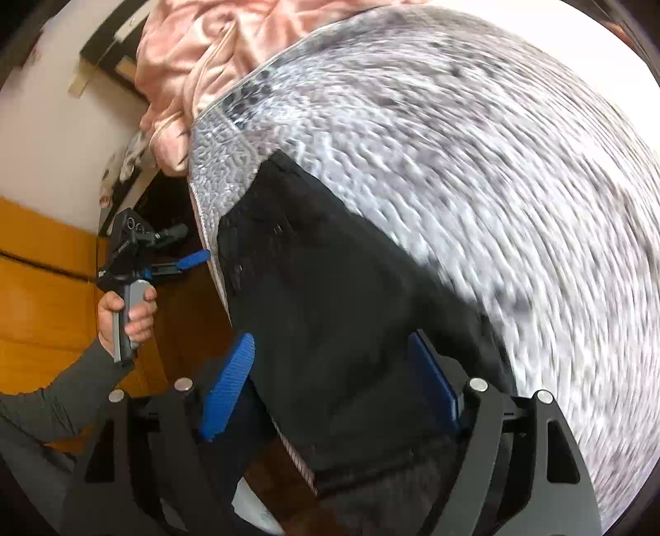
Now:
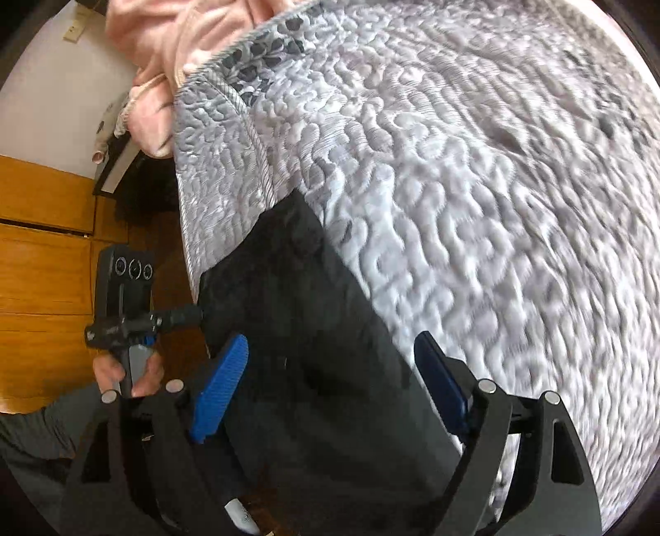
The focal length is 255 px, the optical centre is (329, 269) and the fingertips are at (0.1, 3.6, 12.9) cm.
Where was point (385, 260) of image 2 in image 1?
[332, 174]
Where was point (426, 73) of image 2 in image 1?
[342, 86]
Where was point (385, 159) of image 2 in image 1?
[323, 130]
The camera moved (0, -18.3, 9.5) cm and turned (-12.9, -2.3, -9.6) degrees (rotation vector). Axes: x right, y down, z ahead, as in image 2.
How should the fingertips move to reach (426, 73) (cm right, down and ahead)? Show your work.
In image 1: (342, 86)
Lens distortion: too large to triangulate
Depth ≈ 16.8 cm
Right of the camera ≈ 8.9 cm
Down from the camera ≈ -18.0 cm
Offset = (right, down, depth) - fingertips = (8.9, -18.0, 16.8) - (0.1, 3.6, 12.9) = (8.8, -21.6, 3.9) cm
Is that point where the fingertips would close? no
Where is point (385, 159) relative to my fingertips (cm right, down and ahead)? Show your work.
In image 1: (323, 130)
Lens distortion: too large to triangulate
Depth ≈ 18.3 cm
Right of the camera ≈ 4.3 cm
Down from the camera ≈ -8.6 cm
Offset = (right, down, depth) - fingertips = (4.3, -8.6, 18.3) - (0.1, 3.6, 12.9) = (4.2, -12.2, 5.4) cm
Is that point where the fingertips would close? no
